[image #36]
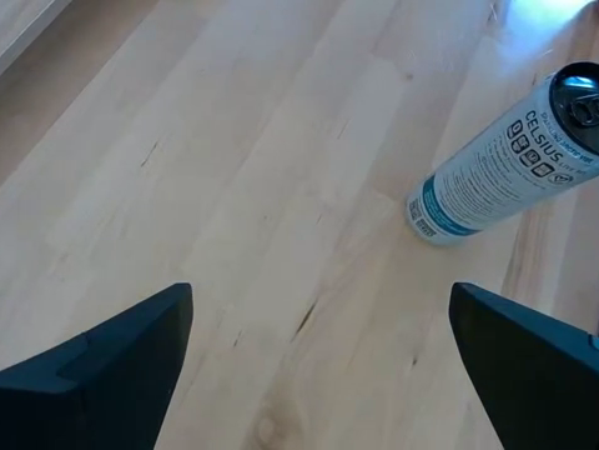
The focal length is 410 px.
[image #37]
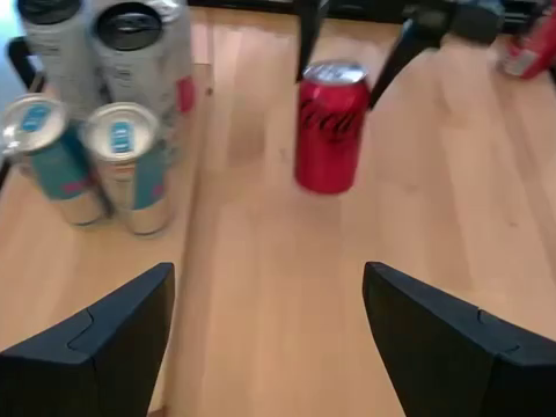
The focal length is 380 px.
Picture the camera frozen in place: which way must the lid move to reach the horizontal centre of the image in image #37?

Right

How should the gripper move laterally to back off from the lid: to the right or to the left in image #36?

Left

